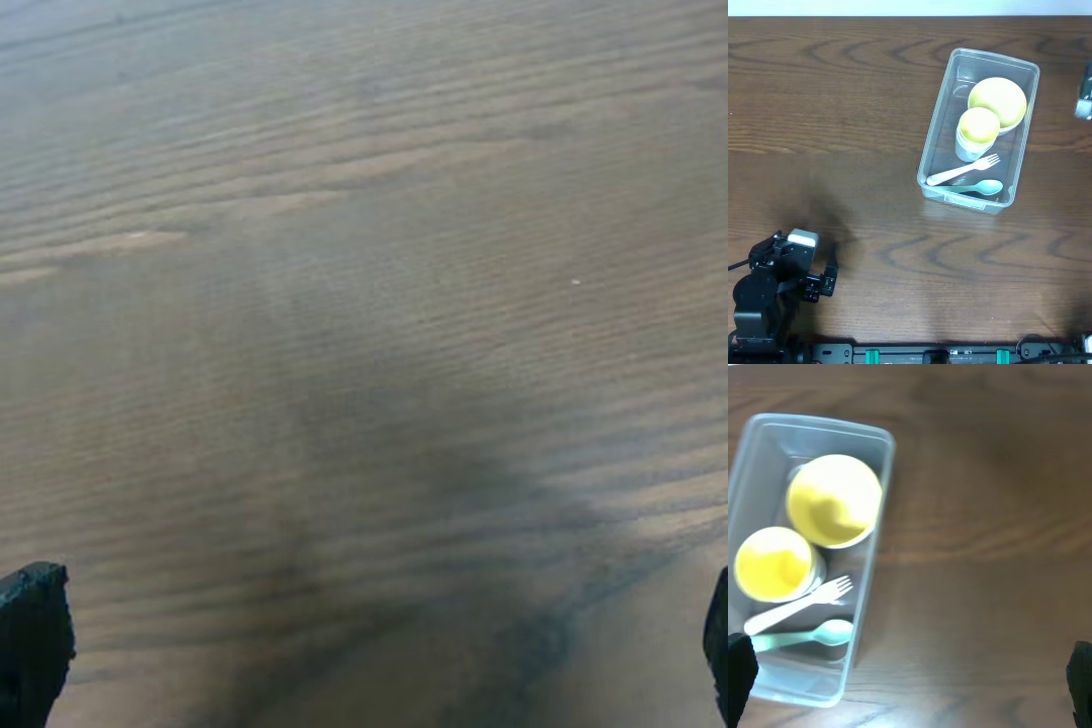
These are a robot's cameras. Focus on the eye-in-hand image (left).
Is the surface at column 723, row 535 less than 0.1 meters away from where the picture was taken?
No.
From this vantage point, how far off is the surface at column 229, row 358? Reply in plain English.
Roughly 0.257 meters from the viewpoint.
Between the surface at column 229, row 358 and the surface at column 531, row 630, how far is it? Reply in plain English.
0.144 meters or so.
Looking at this photo, what's the depth of the surface at column 19, row 673? Reply in plain English.
Around 0.086 meters.
Find which of the surface at column 519, row 338 and the surface at column 56, row 579 lies farther from the camera. Reply in plain English.
The surface at column 519, row 338, I'd say.
Between the surface at column 531, row 630 and the surface at column 558, row 45, which is nearer the lens? Reply in plain English.
Going with the surface at column 531, row 630.
Compute the norm of the vector from the surface at column 723, row 535 to the surface at column 19, row 673. Reply in plain English.
0.181 meters
If you measured straight from the surface at column 519, row 338 to the surface at column 558, row 45 with a ruler, what would you get? Reply in plain English.
About 0.184 meters, straight-line.
